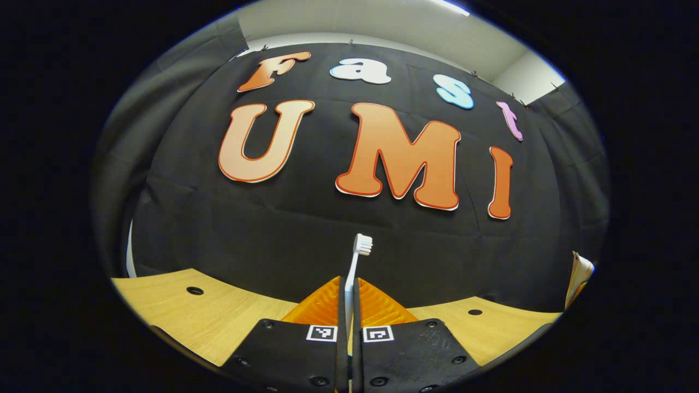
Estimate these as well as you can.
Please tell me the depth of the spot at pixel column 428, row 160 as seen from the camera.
The camera is separated from the spot at pixel column 428, row 160 by 50.9 centimeters.

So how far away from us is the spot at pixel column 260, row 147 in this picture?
The camera is separated from the spot at pixel column 260, row 147 by 47.6 centimeters.

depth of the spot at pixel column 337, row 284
The camera sees the spot at pixel column 337, row 284 at a depth of 12.0 centimeters.

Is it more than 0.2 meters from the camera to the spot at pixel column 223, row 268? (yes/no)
yes

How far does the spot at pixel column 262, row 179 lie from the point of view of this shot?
The distance from the camera to the spot at pixel column 262, row 179 is 46.6 centimeters.

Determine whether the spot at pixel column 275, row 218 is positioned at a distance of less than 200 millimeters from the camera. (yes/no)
no

